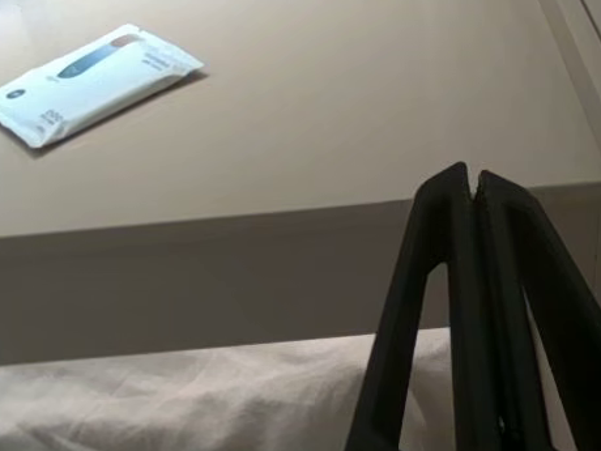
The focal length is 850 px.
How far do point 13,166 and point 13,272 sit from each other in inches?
2.81

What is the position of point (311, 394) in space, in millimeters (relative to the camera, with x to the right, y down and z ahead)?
(10, 143, 727)

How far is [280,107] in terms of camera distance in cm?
52.1

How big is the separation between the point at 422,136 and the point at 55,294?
0.22 meters

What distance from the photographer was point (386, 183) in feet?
1.46

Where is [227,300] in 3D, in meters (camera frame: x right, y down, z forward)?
(-0.040, 0.041, 0.480)

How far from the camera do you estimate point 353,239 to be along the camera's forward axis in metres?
0.45

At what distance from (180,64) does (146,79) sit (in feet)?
0.08

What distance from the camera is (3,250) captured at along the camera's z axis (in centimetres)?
46.5

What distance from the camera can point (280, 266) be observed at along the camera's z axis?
462 millimetres

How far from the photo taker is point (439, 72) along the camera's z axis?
529 millimetres

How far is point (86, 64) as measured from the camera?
1.933 ft

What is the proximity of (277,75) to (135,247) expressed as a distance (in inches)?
6.34

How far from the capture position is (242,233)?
0.45 meters

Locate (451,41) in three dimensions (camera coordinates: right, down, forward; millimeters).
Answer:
(99, -121, 559)

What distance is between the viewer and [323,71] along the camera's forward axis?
550mm
